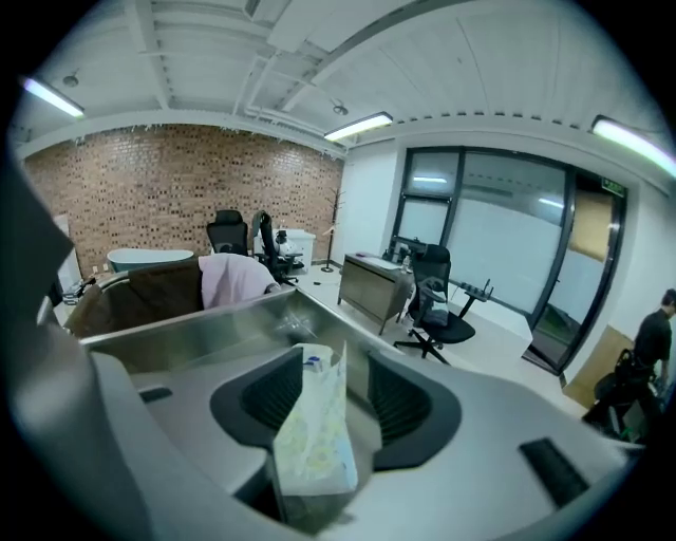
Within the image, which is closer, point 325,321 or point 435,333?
point 325,321

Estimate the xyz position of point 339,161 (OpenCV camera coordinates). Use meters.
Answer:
(0.066, -2.550, 3.277)

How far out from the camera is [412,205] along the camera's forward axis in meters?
2.508

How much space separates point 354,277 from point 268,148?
2.779 meters

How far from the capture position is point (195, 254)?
7.691 feet

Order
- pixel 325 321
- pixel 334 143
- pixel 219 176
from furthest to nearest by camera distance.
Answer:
pixel 334 143 → pixel 219 176 → pixel 325 321

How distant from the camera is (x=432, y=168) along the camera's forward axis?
2150 millimetres

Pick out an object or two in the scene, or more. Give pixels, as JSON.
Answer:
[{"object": "pack", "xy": [315, 433]}]

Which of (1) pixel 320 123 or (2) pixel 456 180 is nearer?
(2) pixel 456 180

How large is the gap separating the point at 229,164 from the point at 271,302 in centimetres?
317.4

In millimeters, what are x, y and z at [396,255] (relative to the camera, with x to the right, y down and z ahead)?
(1076, -288, 2765)

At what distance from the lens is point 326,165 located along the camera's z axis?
315.0 centimetres

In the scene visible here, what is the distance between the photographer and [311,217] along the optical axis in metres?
3.438

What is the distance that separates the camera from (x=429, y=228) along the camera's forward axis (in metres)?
2.342

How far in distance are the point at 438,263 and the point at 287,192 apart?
2.903 m

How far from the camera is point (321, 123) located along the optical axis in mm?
2288

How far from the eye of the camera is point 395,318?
2.036 metres

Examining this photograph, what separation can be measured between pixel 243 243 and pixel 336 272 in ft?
6.917
